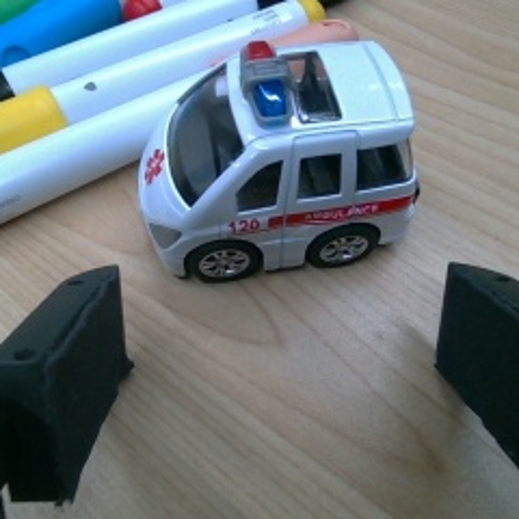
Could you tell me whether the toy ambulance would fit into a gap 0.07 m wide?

yep

